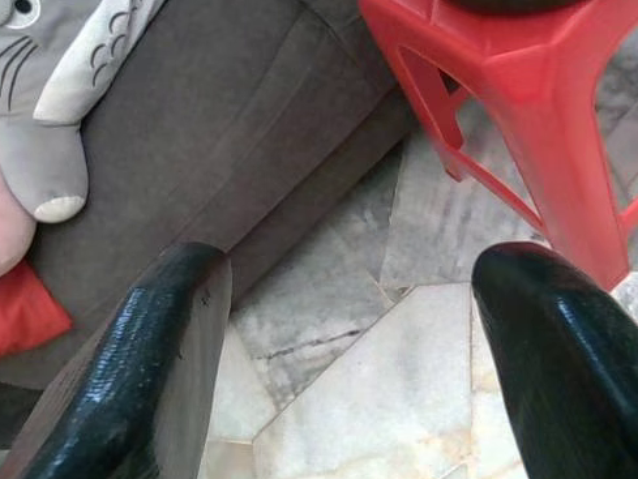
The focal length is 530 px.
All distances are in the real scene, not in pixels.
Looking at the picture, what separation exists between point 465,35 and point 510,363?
0.40 metres

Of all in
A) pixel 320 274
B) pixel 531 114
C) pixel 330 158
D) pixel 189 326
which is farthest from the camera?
pixel 320 274

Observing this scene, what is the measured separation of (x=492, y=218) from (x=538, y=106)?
15.19 inches

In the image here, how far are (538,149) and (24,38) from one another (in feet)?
1.94

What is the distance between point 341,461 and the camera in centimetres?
81.3

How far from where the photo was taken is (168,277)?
0.256 ft

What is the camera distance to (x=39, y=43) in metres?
0.63

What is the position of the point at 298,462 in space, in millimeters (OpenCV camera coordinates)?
(-34, 362, 853)

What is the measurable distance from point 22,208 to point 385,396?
0.57 meters

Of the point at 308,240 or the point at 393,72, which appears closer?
the point at 393,72

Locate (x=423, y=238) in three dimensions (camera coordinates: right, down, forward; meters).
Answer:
(0.168, -0.002, 0.850)

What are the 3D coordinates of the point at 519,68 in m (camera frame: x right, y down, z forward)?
(0.156, -0.133, 0.407)

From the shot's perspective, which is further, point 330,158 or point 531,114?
point 330,158

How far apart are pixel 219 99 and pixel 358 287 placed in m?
0.40

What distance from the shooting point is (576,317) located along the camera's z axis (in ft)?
0.23

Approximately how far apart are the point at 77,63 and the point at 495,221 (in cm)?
61.5

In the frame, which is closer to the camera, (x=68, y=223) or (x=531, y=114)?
(x=531, y=114)

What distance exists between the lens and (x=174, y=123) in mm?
656

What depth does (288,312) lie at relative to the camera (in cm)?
95.9

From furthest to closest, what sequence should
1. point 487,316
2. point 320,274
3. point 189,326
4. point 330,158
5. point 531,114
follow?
point 320,274
point 330,158
point 531,114
point 487,316
point 189,326

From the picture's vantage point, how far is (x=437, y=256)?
826 mm

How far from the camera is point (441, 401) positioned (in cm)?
75.7

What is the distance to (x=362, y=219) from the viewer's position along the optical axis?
3.055 feet
